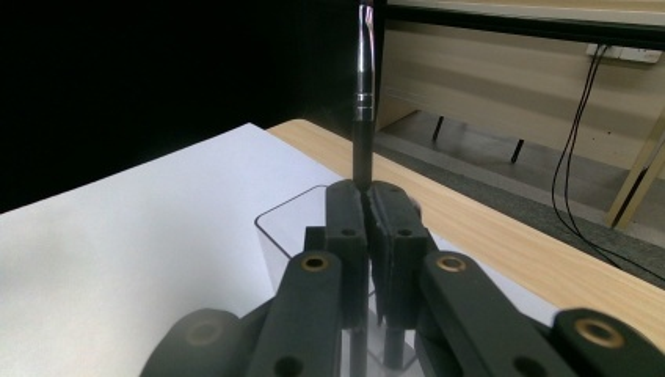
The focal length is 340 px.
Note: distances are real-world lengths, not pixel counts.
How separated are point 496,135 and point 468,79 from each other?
2.020 ft

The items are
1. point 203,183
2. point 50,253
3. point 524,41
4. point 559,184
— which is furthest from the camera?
point 559,184

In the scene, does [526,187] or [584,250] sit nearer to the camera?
[584,250]

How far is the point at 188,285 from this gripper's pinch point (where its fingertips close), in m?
0.256

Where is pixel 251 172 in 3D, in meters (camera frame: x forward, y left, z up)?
(0.461, 0.108, 0.021)

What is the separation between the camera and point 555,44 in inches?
42.92

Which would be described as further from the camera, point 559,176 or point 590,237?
point 559,176

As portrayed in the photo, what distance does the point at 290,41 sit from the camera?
96.2 centimetres

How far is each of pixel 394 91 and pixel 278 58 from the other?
83.2 centimetres

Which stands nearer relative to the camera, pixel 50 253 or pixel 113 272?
pixel 113 272

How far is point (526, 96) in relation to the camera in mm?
1224

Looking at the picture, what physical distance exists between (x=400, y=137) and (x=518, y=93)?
0.736 m

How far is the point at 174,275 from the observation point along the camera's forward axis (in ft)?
1.054

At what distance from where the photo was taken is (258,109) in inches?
38.15

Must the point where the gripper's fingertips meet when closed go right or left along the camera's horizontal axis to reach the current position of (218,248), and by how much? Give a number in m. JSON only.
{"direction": "left", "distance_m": 0.124}

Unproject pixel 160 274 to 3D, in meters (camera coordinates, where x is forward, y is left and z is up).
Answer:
(0.324, 0.163, -0.083)

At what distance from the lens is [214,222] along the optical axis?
381 millimetres

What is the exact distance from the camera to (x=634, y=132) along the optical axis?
1.053 m

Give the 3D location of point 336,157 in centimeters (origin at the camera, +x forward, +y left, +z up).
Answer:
(52.0, -0.7, 4.5)

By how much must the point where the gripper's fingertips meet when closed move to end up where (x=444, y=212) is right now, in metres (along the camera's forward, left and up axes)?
(0.288, -0.124, -0.023)

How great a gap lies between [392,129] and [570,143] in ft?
3.161

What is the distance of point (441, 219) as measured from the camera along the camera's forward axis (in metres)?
0.393

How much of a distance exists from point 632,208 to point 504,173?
0.482 meters

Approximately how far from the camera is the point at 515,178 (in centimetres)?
152.4

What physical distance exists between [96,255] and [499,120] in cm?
138.0

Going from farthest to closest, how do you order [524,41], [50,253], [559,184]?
[559,184] > [524,41] > [50,253]

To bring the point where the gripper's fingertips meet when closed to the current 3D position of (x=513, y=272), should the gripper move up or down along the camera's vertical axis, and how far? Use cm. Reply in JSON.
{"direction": "down", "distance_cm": 7.5}
